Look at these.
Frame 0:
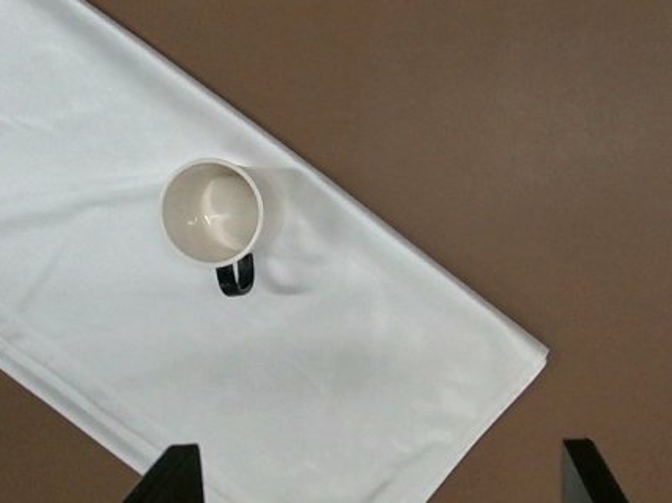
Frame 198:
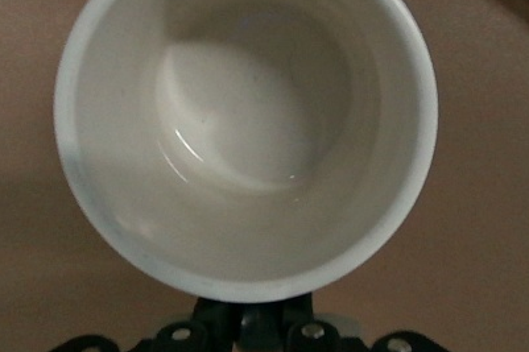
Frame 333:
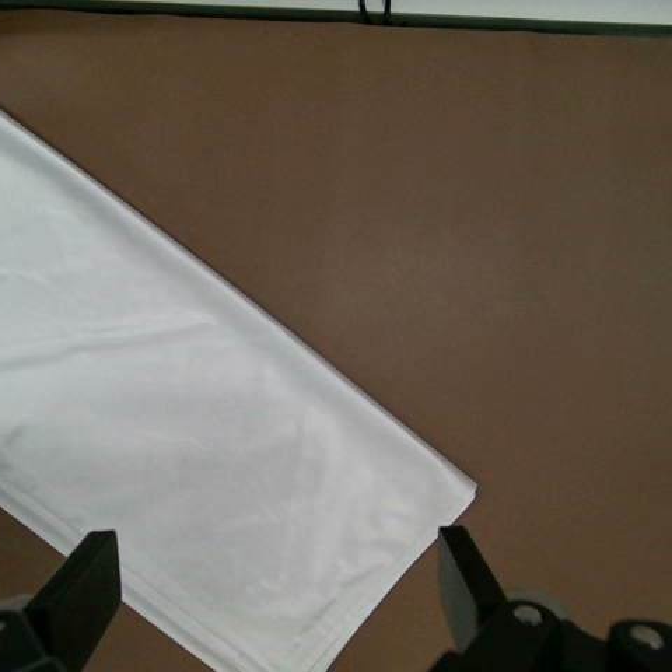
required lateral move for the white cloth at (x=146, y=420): left
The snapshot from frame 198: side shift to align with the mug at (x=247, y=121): left: 6 mm
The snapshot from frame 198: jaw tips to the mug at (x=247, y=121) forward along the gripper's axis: 26 mm
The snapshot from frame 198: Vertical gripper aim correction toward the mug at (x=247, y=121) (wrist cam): up
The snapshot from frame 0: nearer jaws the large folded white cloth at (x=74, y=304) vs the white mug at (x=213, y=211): the white mug
